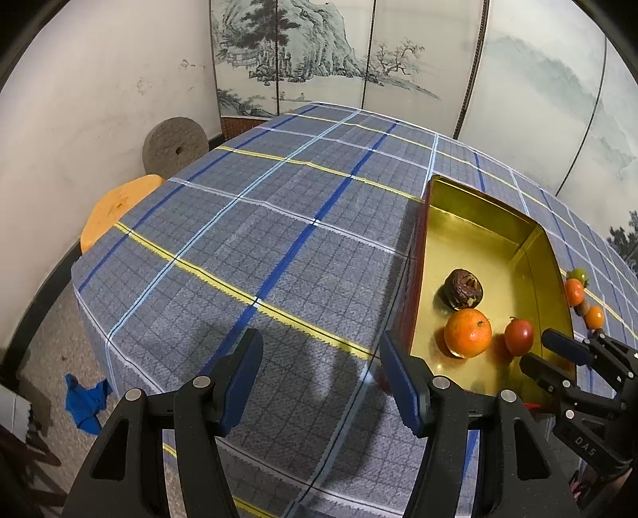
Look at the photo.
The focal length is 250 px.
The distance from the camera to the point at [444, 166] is 37.2 centimetres.
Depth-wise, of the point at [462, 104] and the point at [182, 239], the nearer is the point at [182, 239].
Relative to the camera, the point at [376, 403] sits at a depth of 15.0 centimetres.
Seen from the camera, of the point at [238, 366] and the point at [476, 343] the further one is the point at [476, 343].
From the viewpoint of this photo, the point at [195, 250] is 22.6 centimetres away.
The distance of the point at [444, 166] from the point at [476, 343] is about 34.6 centimetres.
